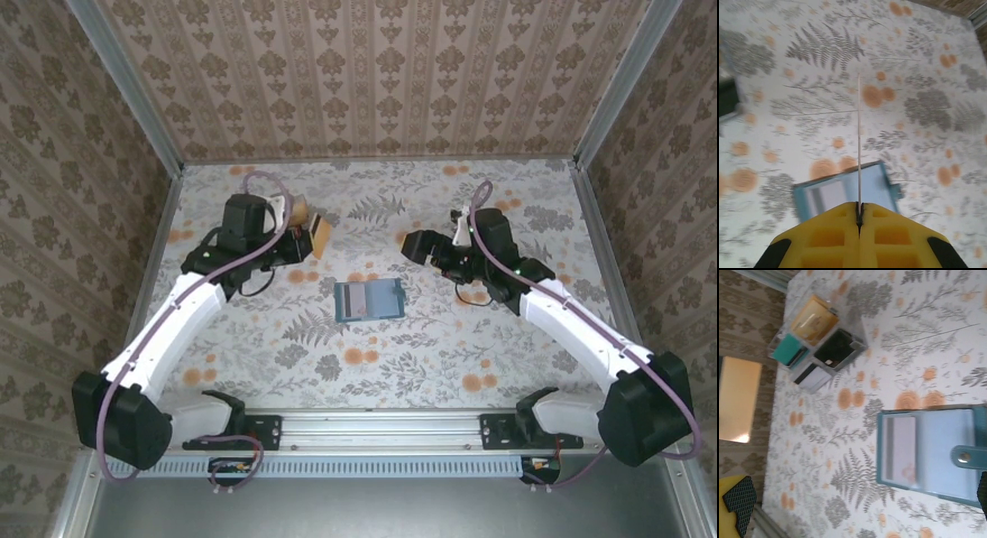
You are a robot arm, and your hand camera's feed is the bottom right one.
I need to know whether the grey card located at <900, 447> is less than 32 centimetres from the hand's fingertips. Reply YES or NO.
YES

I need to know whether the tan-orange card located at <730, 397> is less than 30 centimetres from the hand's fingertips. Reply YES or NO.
YES

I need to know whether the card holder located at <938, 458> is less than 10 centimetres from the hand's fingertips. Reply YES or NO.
NO

